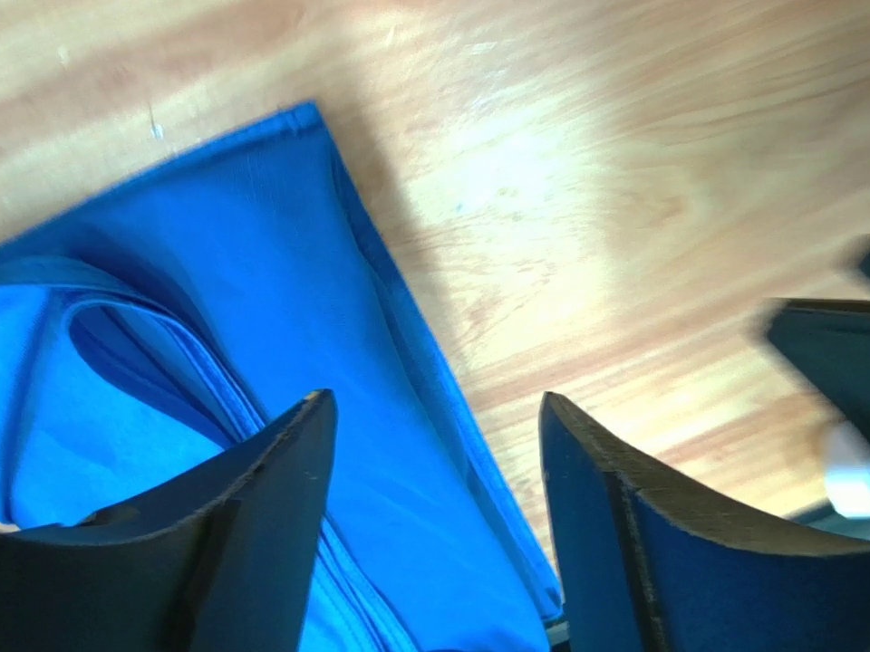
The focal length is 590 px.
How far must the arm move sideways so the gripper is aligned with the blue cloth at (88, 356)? left: 11.2 centimetres
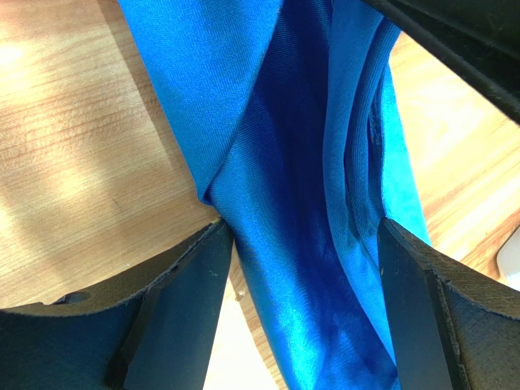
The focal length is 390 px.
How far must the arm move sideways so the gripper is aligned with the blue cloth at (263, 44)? left: 1.3 centimetres
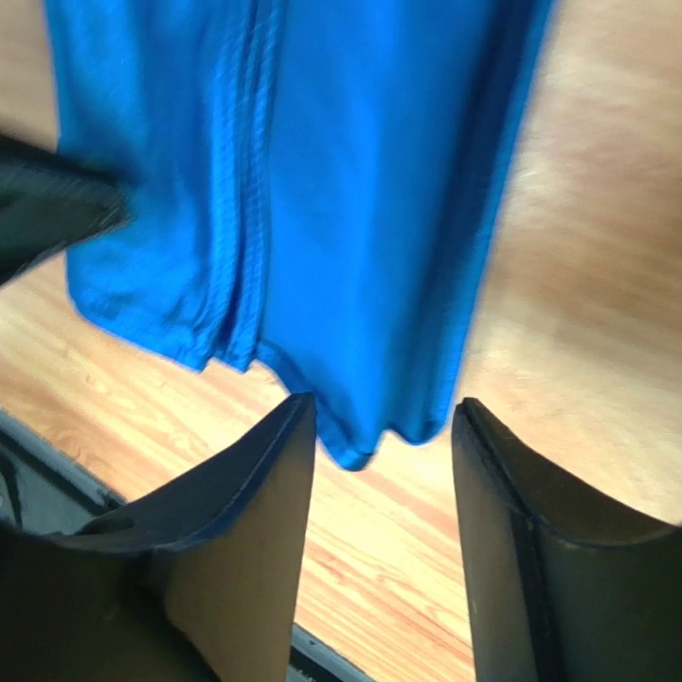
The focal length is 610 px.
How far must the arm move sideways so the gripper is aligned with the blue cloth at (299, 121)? left: 2.3 centimetres
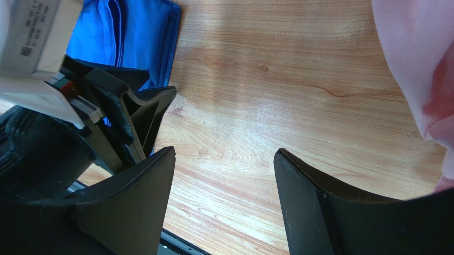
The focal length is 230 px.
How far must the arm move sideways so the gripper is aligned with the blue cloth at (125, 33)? left: 10.8 centimetres
